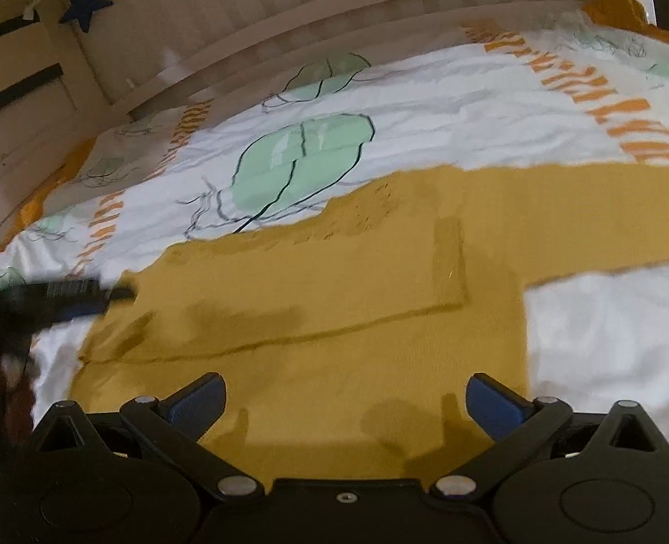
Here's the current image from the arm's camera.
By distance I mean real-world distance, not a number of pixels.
1. Tell me the distance between the point at (x=322, y=2) and the point at (x=532, y=343). Tell me briefly.
~1183 millimeters
2. Distance of the point at (x=227, y=542) from the lens? Tell me briefly.
42 millimeters.
3. Camera-wise, the point at (x=322, y=2) or the point at (x=184, y=89), which is closer? Tell me briefly.
The point at (x=322, y=2), by the look of it.
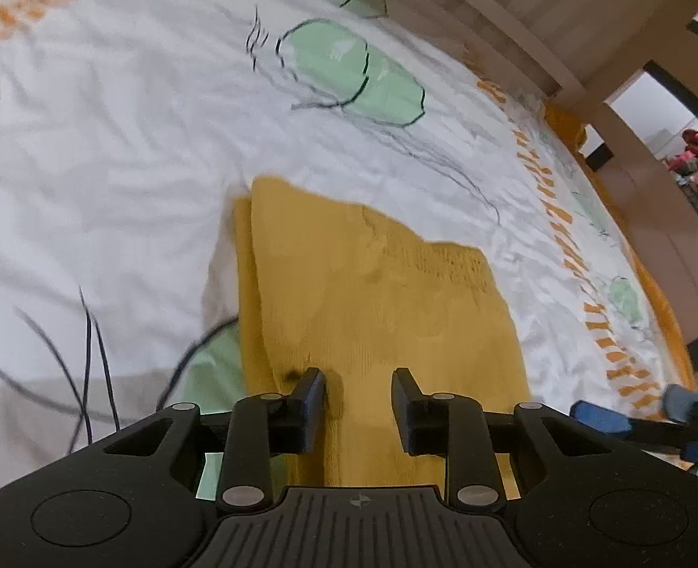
4. Tell me the distance between the point at (x=315, y=26) and the point at (x=625, y=54). Tell me briefly.
~1313 millimeters
5. Distance of the point at (x=452, y=181) from the lens? Tell me briefly.
486 millimeters.
6. Camera-wise, the point at (x=80, y=229) or the point at (x=315, y=26), which is closer? Tell me briefly.
The point at (x=80, y=229), by the look of it.
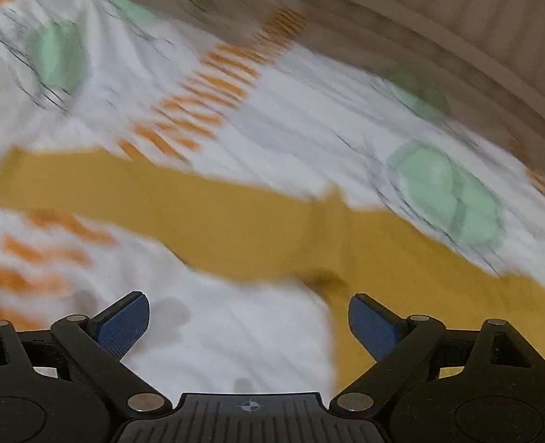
7. Tell me the distance between the point at (x=283, y=166) and the point at (x=285, y=95). Tell me briefly.
~208 millimeters
8. Distance of the point at (x=202, y=38) from the lens? Tell me briefly.
598 millimeters.
9. Camera-wise, the point at (x=57, y=408) or the point at (x=361, y=331), which is closer? Tell me briefly.
The point at (x=57, y=408), by the look of it.
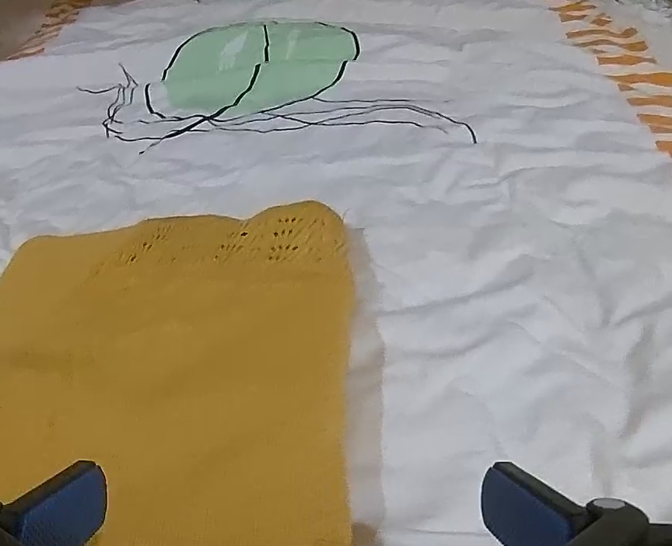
10. Tell me the distance between the point at (x=450, y=348) and the point at (x=293, y=367). Tell me briefly.
~79 millimeters
11. Distance of the point at (x=91, y=482) from the lens? Tell me briefly.
112 millimeters.
12. Camera-wise, the point at (x=226, y=170) or the point at (x=293, y=367), which is closer? Tell me briefly.
The point at (x=293, y=367), by the look of it.
